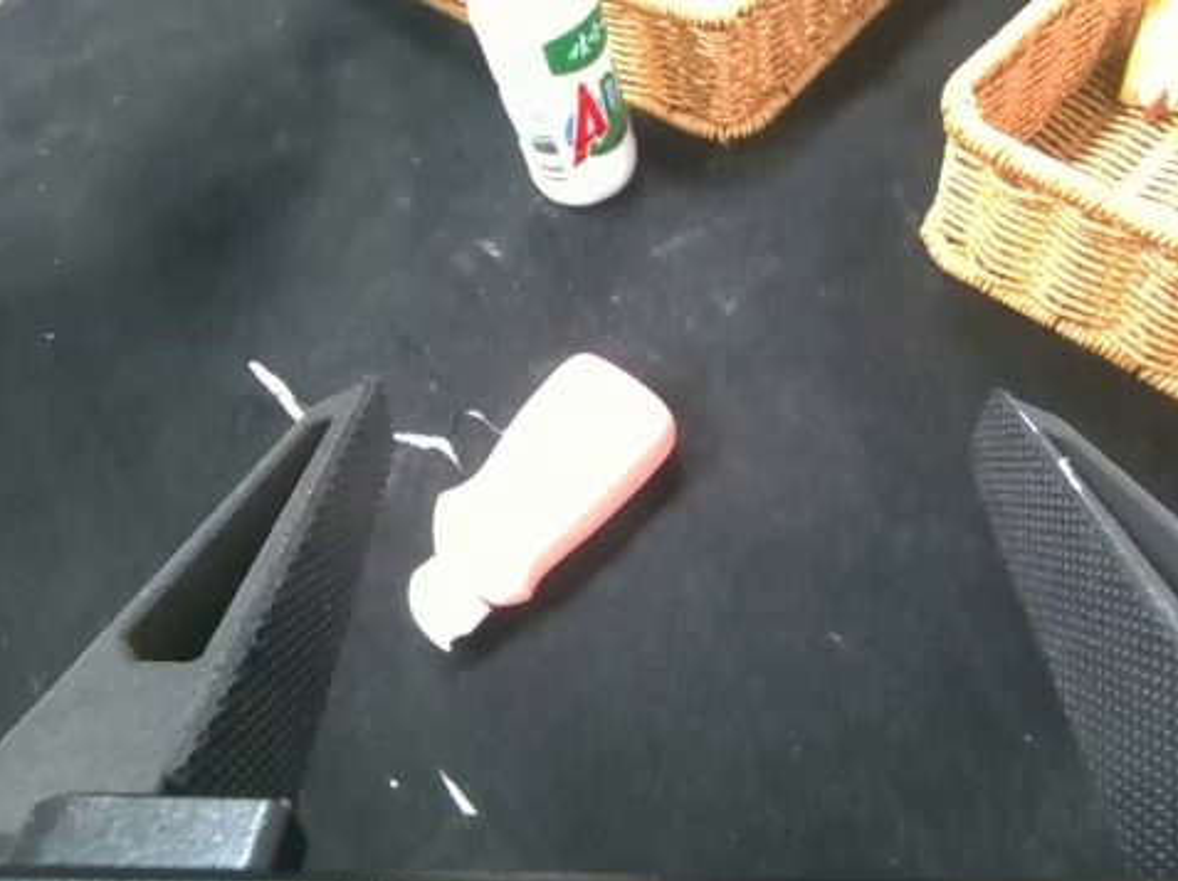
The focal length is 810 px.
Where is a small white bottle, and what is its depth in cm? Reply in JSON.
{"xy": [581, 169], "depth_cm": 35.8}
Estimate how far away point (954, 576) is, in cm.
26.6
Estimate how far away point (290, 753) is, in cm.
8.9
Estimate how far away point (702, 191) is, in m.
0.37
